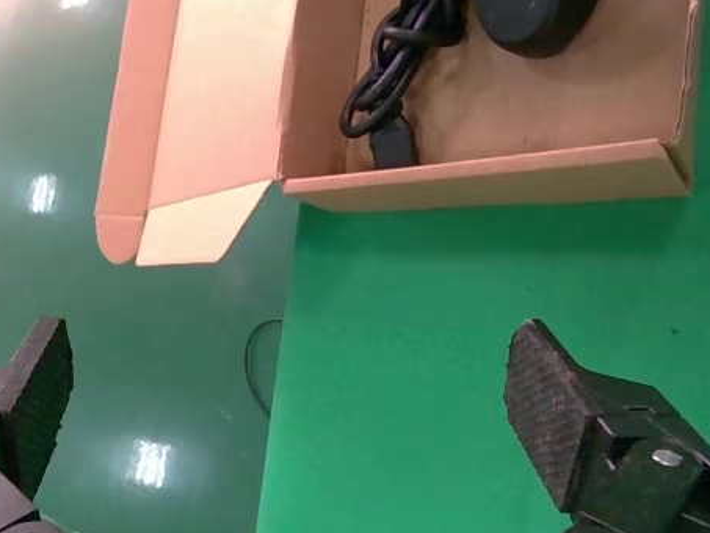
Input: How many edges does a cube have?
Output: Twelve edges
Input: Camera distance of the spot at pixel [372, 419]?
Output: Approximately 37 cm
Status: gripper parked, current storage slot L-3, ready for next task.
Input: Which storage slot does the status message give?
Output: The storage slot is L-3.
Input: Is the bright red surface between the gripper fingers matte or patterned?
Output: The surface there is green, not red, and it looks plain.
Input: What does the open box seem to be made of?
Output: It seems to be made of brown cardboard.
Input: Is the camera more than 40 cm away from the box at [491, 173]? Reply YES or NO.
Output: NO
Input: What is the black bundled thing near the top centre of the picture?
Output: It is a coiled cable with a connector on its end.
